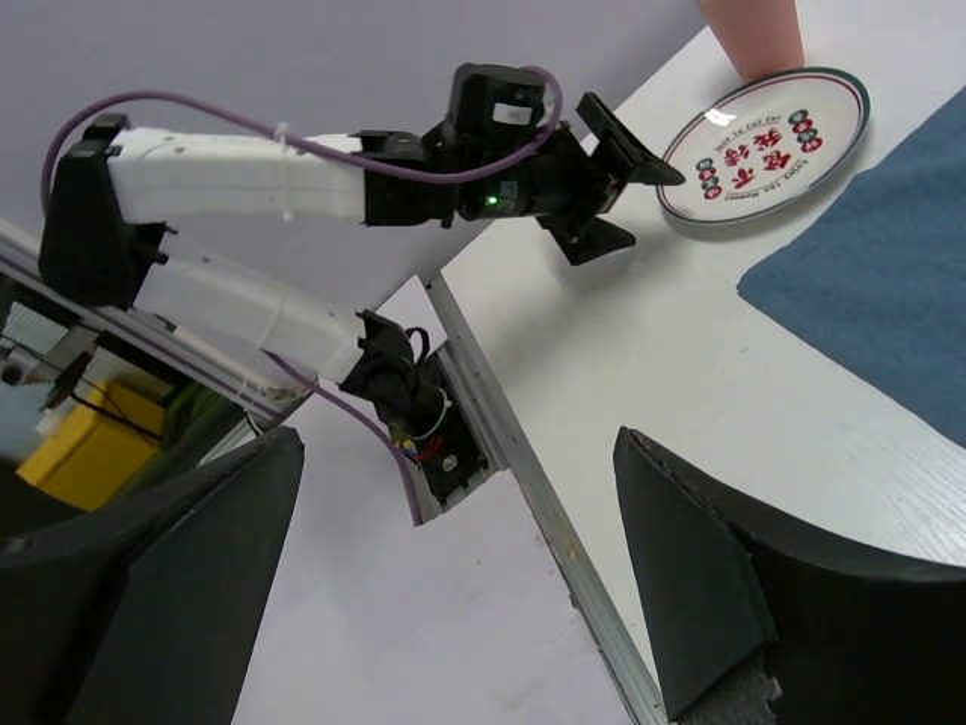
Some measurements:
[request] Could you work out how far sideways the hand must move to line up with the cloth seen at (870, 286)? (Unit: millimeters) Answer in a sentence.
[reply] Measured left/right from the fingertips, the cloth seen at (870, 286) sits 299 mm right.
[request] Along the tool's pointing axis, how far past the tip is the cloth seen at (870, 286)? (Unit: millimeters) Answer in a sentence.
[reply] Looking down the gripper's axis, the fingertips are behind the cloth seen at (870, 286) by 252 mm.
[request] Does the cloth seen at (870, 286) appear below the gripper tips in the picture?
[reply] No.
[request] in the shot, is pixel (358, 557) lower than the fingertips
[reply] Yes.
